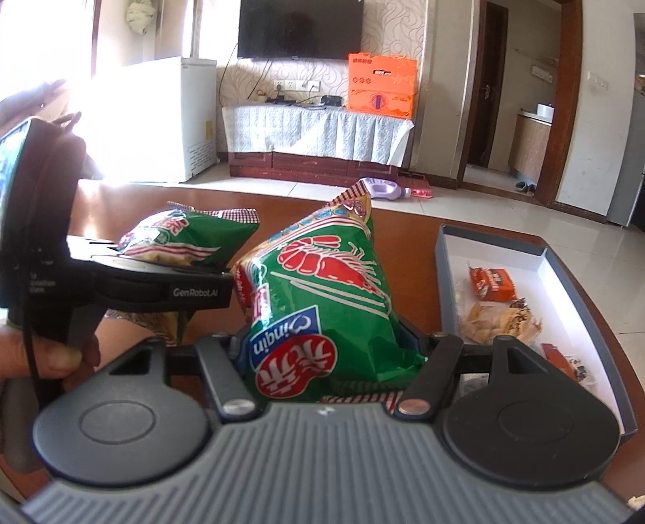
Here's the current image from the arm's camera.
From the camera, how far is the spot at x=573, y=243, in meters?
Answer: 1.59 meters.
The spot at x=425, y=236 vs the spot at x=532, y=144: is the first one farther from the camera?
Answer: No.
Using depth, how far is the spot at x=536, y=282 from the spot at x=526, y=154, in meters?
Answer: 3.30 meters.
What is the direct line distance between the spot at x=532, y=144 and the spot at x=425, y=236, in meters?
Answer: 3.24 meters.
